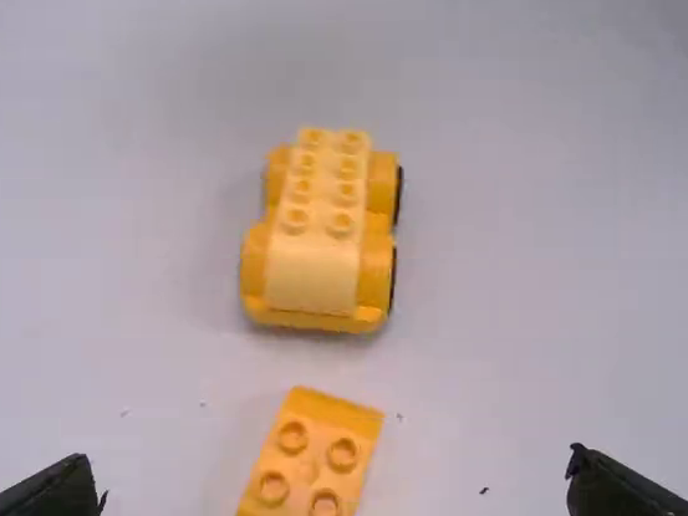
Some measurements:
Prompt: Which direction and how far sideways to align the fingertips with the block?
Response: left 0.8 centimeters

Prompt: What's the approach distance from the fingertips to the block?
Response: 3.3 centimeters

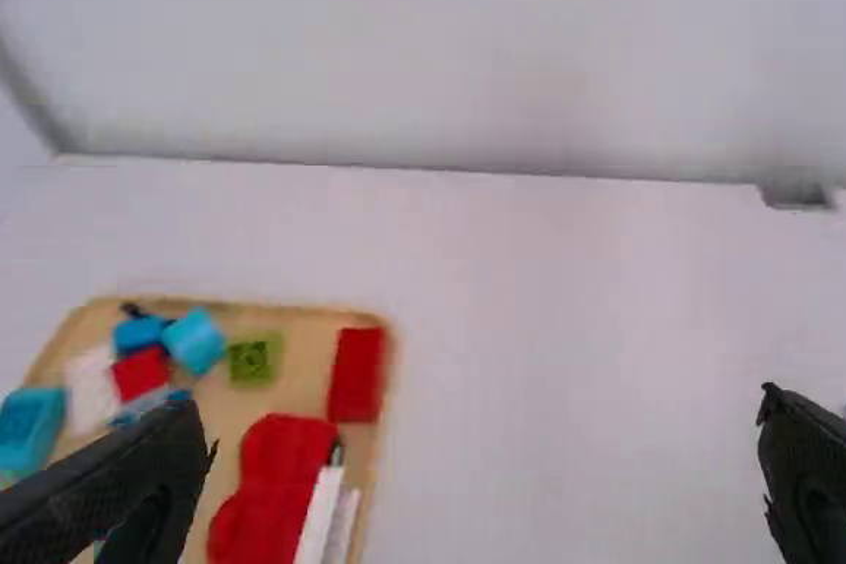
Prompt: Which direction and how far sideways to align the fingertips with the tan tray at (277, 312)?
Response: left 16.3 centimeters

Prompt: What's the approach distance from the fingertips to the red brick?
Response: 24.0 centimeters

